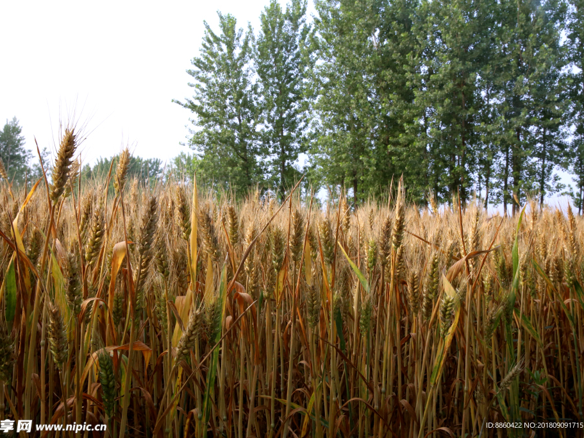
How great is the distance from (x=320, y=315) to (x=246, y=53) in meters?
30.2

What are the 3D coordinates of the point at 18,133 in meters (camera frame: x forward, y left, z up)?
(39.26, 27.34, 8.52)

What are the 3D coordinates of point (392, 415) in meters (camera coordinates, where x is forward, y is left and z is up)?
(1.53, -0.40, -0.78)

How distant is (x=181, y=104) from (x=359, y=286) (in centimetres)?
3065

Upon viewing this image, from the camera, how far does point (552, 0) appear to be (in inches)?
891

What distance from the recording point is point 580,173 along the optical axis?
21055mm

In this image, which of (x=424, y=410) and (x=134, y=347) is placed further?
(x=424, y=410)

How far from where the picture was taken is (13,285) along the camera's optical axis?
119 centimetres

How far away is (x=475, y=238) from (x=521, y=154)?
70.0 feet

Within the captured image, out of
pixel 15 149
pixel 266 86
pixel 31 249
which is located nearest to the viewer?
pixel 31 249

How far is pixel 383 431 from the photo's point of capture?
1.47 m

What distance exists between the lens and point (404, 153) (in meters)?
19.7

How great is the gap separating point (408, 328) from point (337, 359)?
809 mm

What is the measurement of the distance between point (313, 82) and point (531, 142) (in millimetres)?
12918

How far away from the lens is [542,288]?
2.29 metres

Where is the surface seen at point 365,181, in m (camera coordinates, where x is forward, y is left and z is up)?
(20.99, -4.02, 2.06)

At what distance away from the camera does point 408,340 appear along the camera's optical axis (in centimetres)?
207

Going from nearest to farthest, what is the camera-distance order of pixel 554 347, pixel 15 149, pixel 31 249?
1. pixel 31 249
2. pixel 554 347
3. pixel 15 149

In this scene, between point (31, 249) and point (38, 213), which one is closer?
point (31, 249)

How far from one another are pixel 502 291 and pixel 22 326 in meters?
1.93

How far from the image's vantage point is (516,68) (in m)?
20.5

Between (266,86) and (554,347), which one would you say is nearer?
(554,347)

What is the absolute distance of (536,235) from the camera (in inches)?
109
